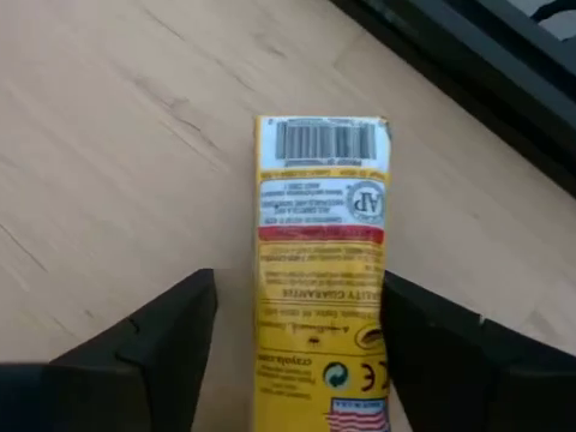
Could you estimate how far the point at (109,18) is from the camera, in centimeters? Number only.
10.0
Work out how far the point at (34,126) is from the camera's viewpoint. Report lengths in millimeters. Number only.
92
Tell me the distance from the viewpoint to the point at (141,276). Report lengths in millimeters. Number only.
91
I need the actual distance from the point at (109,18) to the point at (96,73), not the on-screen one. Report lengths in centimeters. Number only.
1.6
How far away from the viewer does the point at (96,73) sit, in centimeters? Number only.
9.7
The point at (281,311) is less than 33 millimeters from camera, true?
no
